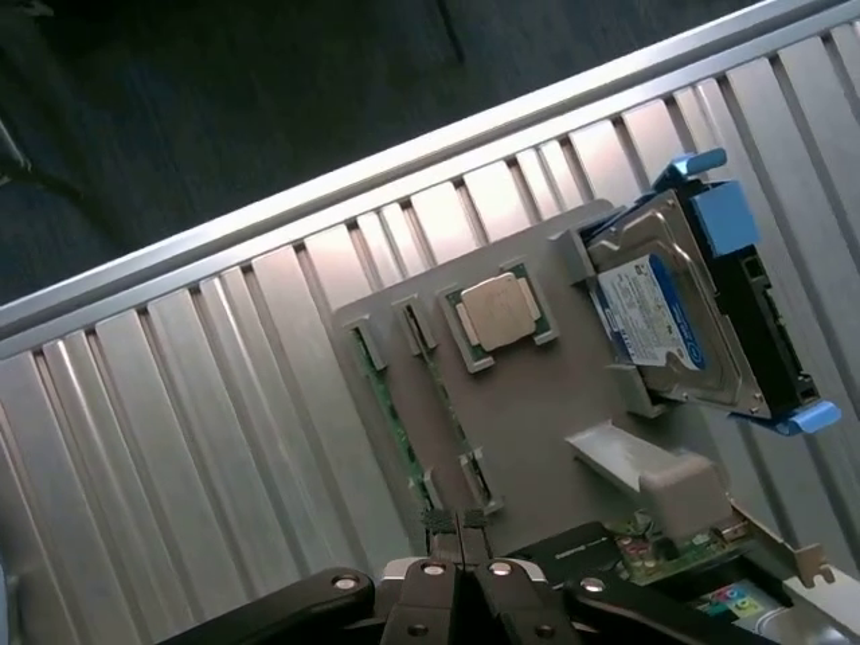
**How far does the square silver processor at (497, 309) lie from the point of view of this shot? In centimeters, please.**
34.4 cm

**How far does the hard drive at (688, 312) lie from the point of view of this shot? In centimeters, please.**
23.5 cm

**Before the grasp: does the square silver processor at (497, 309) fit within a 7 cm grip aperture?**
yes

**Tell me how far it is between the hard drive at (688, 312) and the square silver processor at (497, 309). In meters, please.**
0.130 m

